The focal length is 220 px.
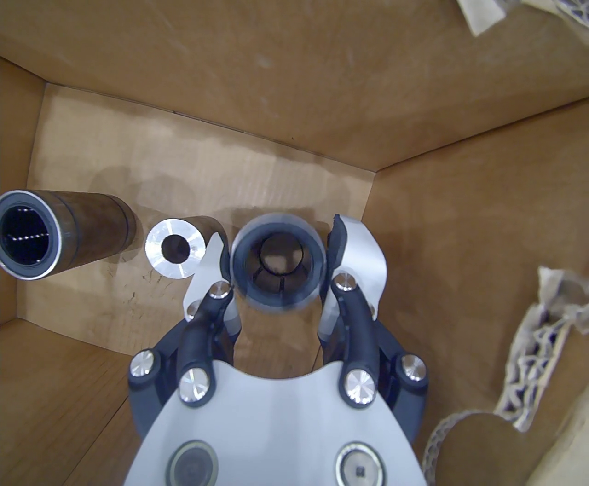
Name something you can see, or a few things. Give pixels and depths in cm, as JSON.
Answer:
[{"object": "dark hollow sleeve", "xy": [279, 262], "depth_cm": 18.4}, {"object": "smaller silver bush", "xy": [174, 248], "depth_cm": 14.1}, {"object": "box walls", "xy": [460, 184], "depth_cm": 8.7}, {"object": "large brown cylinder", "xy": [68, 240], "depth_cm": 11.5}]

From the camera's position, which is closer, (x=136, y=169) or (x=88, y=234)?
(x=88, y=234)

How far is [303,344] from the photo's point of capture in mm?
195

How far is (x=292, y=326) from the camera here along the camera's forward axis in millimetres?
192

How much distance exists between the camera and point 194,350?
2.53 inches

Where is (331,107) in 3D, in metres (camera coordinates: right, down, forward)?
(0.021, -0.058, 0.100)

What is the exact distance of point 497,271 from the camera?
6.2cm

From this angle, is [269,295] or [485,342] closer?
[485,342]

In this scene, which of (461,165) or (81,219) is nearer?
(461,165)

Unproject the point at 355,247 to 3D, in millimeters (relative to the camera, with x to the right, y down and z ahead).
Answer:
(28, 6, 88)

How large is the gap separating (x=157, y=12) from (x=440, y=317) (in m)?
0.146

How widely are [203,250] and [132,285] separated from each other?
102 mm

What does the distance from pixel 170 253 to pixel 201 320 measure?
3.07 inches

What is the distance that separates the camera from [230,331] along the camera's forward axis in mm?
87

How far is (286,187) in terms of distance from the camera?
0.177m

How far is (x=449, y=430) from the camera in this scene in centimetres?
6.7

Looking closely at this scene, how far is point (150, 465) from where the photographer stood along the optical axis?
0.041 m

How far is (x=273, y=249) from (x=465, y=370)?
14.1 centimetres
